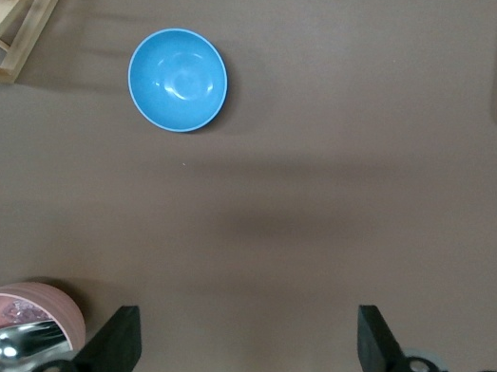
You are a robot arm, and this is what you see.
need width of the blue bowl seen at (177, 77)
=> Roughly 5.2 inches.
